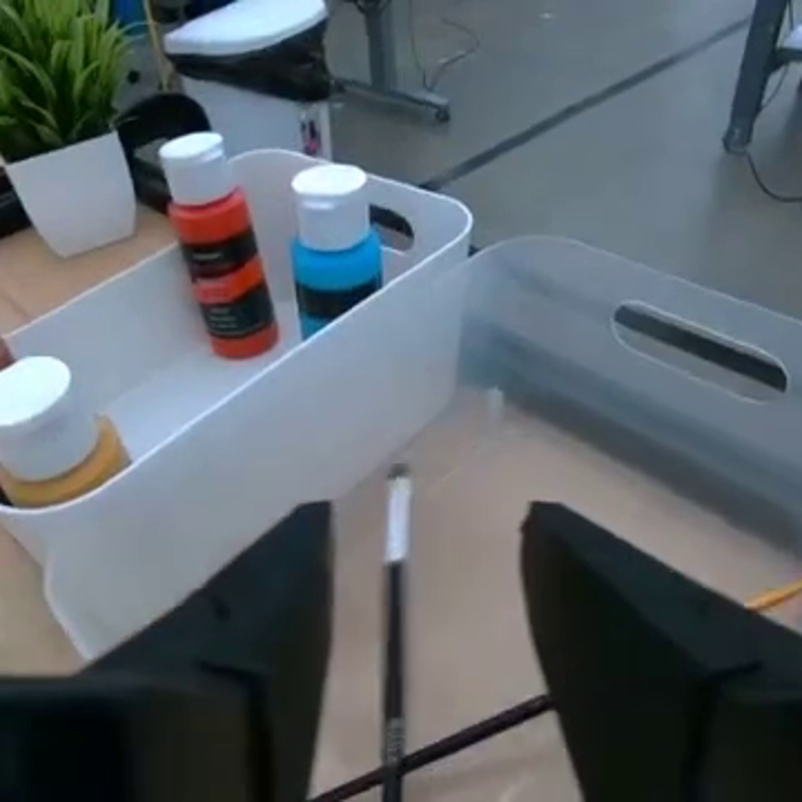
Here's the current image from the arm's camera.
1. image from the wrist: is it up or down to get on the brush @ (393, 584)
(A) up
(B) down
B
